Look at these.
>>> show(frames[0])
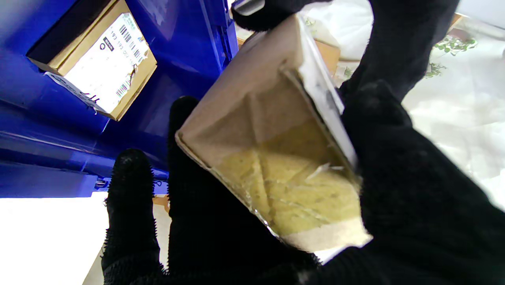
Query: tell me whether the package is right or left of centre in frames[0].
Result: Left.
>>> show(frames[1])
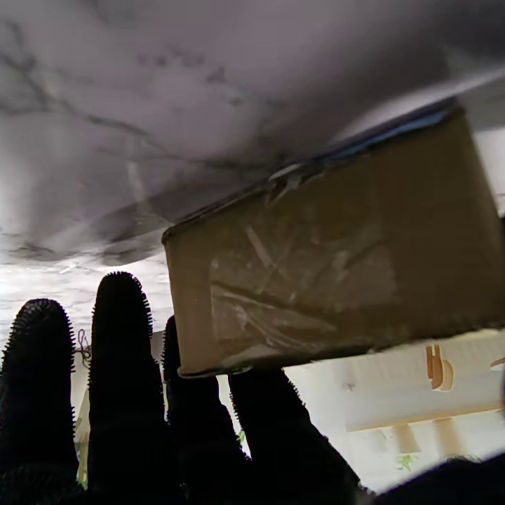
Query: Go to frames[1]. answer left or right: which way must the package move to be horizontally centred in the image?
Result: Left.
